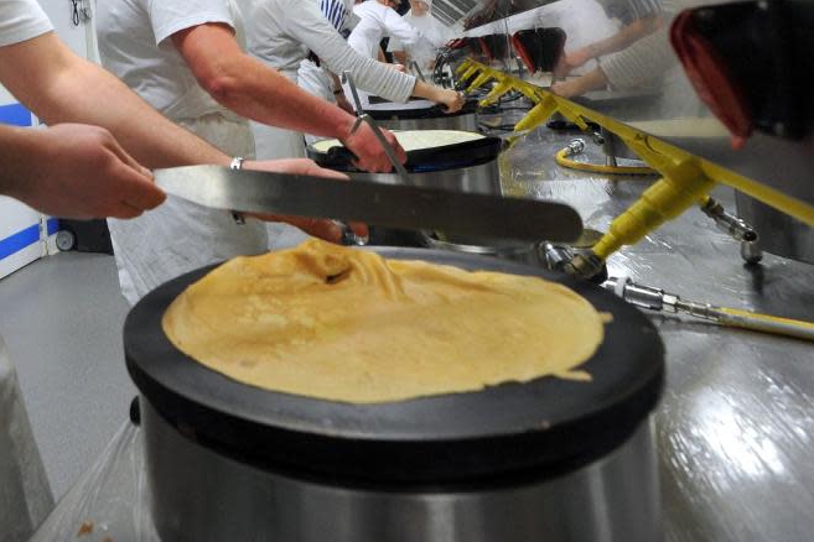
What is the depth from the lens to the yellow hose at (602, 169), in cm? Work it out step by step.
Edge pixels: (556, 151), (654, 174)
True span parallel to the image plane ≈ 32.1 cm
Apparent span = sqrt((654 - 556)^2 + (174 - 151)^2) = 101 px
Focal length ≈ 660 px
Depth = focal length * true span / apparent span = 660 * 32.1 / 101 = 209.8 cm
